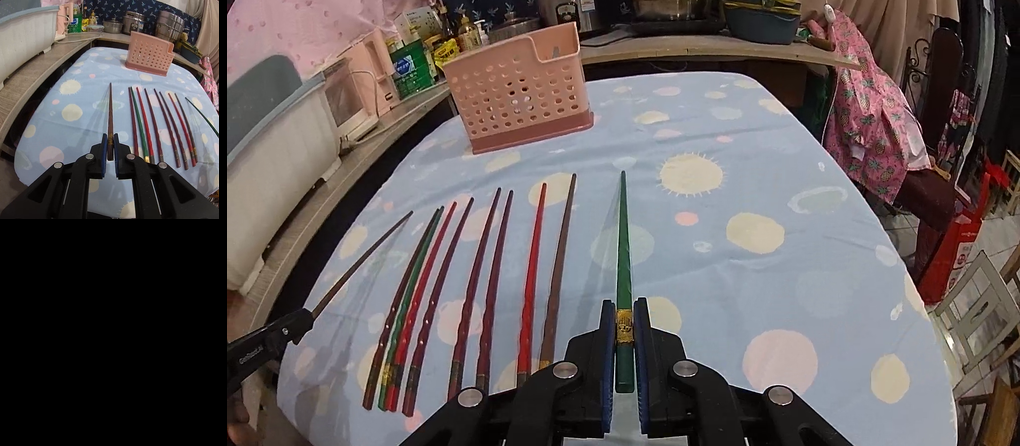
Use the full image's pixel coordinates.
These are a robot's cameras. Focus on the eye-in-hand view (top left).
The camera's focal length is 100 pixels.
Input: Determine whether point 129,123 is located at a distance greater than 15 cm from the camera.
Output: Yes.
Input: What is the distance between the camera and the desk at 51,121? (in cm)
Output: 19.8
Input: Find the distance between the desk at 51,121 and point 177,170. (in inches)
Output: 11.2
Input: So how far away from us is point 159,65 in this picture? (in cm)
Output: 34.8
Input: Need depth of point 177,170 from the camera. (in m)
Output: 0.151
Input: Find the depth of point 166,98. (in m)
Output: 0.285
